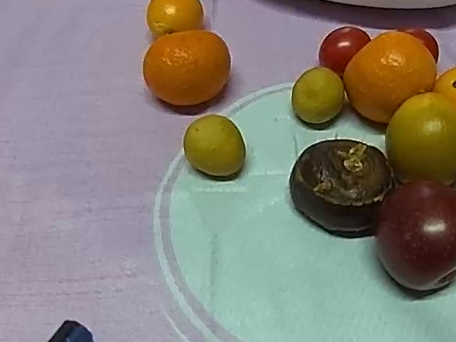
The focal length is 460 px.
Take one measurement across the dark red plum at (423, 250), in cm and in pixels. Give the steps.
Physical size ≈ 4.0 cm
Edge pixels: (417, 292), (435, 182)
Size in the image = √((435 - 417)² + (292 - 182)²) = 111 px
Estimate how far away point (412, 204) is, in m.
0.154
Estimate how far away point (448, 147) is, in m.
0.180
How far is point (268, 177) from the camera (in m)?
0.202
